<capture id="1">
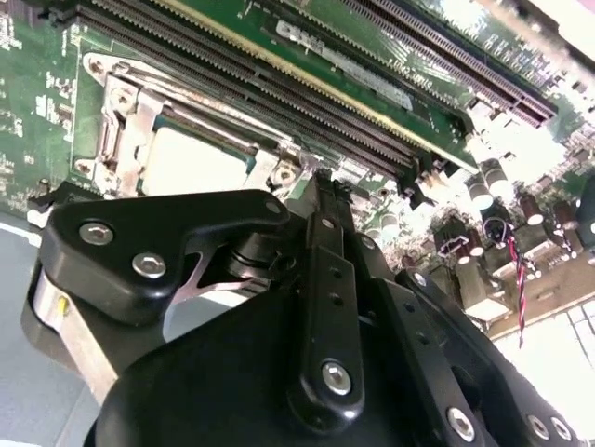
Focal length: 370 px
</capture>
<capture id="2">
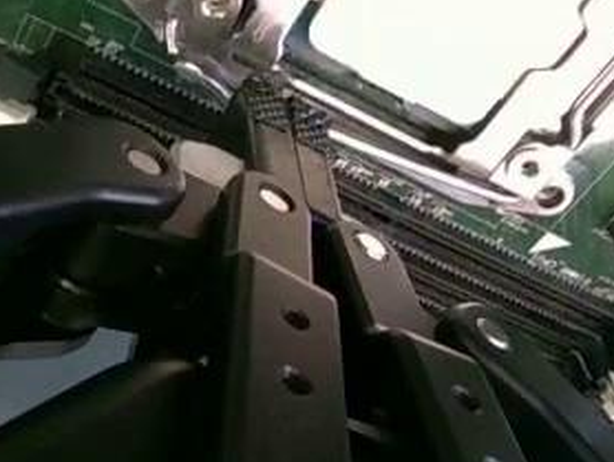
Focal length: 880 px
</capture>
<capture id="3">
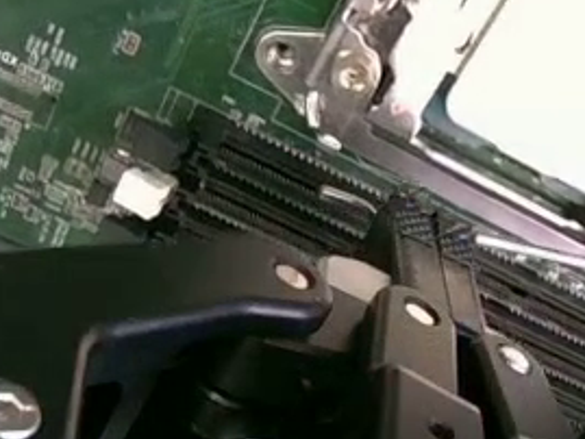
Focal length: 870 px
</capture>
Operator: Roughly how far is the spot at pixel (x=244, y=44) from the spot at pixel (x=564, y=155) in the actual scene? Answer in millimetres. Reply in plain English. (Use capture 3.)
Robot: From the spot at pixel (x=244, y=44) to the spot at pixel (x=564, y=155) it is 61 mm.
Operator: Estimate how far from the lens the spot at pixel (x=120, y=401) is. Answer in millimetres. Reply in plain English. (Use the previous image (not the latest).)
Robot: The spot at pixel (x=120, y=401) appears at a camera distance of 80 mm.
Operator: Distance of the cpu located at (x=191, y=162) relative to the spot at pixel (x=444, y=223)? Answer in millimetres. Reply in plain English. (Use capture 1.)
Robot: The cpu located at (x=191, y=162) lies at a distance from the spot at pixel (x=444, y=223) of about 120 mm.
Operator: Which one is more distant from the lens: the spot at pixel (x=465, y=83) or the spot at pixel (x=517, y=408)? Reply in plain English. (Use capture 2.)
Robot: Measured from the camera, the farther of the spot at pixel (x=465, y=83) and the spot at pixel (x=517, y=408) is the spot at pixel (x=465, y=83).
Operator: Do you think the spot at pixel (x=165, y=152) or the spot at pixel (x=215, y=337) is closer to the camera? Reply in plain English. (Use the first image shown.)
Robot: Of the spot at pixel (x=165, y=152) and the spot at pixel (x=215, y=337), the shallower in depth is the spot at pixel (x=215, y=337).
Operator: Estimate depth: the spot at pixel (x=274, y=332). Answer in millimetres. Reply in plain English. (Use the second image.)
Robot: The spot at pixel (x=274, y=332) has a depth from the camera of 89 mm.
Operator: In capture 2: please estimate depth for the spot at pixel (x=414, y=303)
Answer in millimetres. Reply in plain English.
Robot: The depth of the spot at pixel (x=414, y=303) is 119 mm.
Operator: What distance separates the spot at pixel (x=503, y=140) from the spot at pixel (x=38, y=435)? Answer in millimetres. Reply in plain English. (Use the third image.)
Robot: distance from the spot at pixel (x=503, y=140) to the spot at pixel (x=38, y=435) is roughly 108 mm
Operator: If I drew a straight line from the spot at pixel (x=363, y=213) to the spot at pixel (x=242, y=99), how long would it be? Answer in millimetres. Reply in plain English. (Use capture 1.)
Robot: From the spot at pixel (x=363, y=213) to the spot at pixel (x=242, y=99) it is 78 mm.
